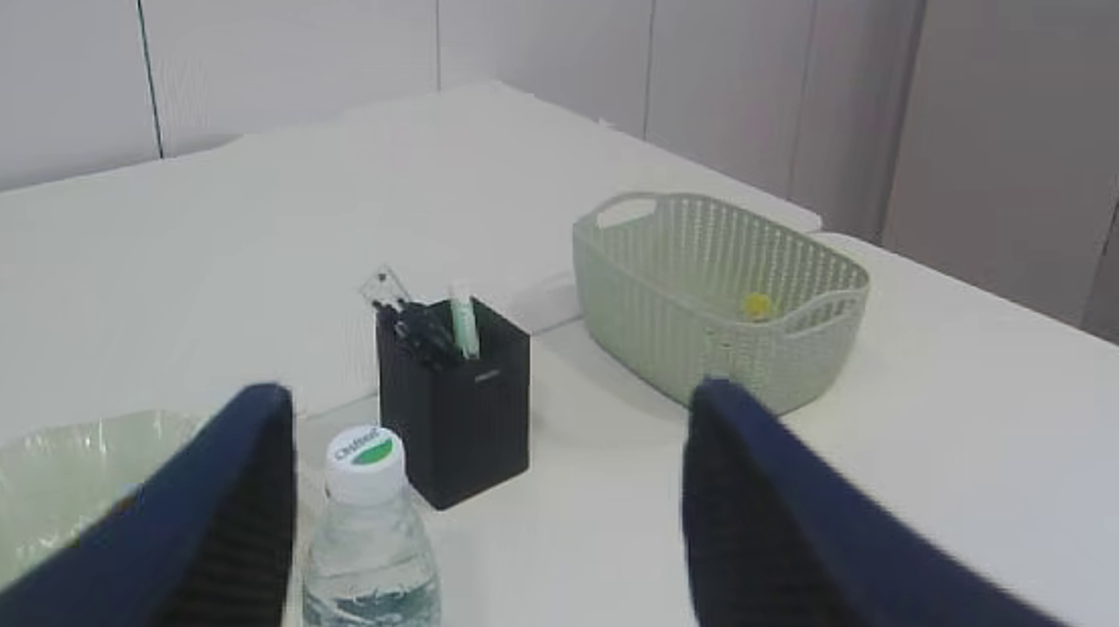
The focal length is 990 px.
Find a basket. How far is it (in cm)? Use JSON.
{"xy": [713, 293], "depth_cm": 85.6}
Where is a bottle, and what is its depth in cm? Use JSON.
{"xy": [368, 587], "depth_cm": 41.2}
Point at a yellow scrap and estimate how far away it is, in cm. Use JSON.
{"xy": [756, 305], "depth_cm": 80.6}
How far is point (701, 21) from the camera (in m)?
1.63
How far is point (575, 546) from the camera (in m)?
0.60
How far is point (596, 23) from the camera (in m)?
1.51
